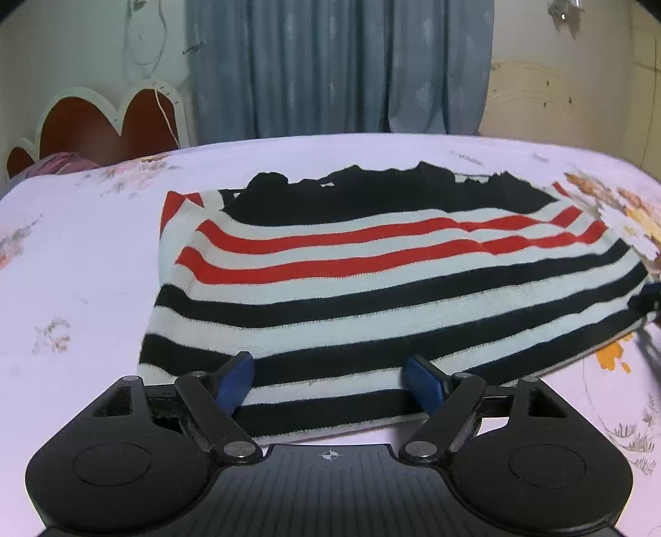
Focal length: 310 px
Distance of the bed at x=83, y=289 from the lens? No need to be exact. Reply in plain English.
=> The bed at x=83, y=289 lies at roughly 0.17 m from the camera.
Find the depth of the spot at pixel x=270, y=94. No need to be exact. Reply in plain English.
=> The camera sees the spot at pixel x=270, y=94 at a depth of 1.18 m.
Say whether the spot at pixel x=497, y=68 sits closer to the lens than the spot at pixel x=424, y=136 does. (Y/N)
=> N.
